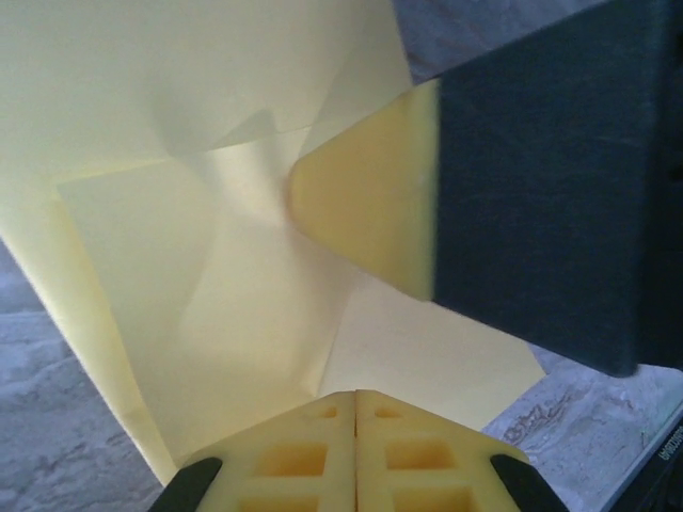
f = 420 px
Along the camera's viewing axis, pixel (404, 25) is 11 centimeters out.
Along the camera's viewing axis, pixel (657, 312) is 7 centimeters out.
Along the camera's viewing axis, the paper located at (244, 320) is 9 centimeters out.
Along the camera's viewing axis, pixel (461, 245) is 7 centimeters out.
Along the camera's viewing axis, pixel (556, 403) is 19 centimeters out.
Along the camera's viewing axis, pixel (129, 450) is 8 centimeters out.
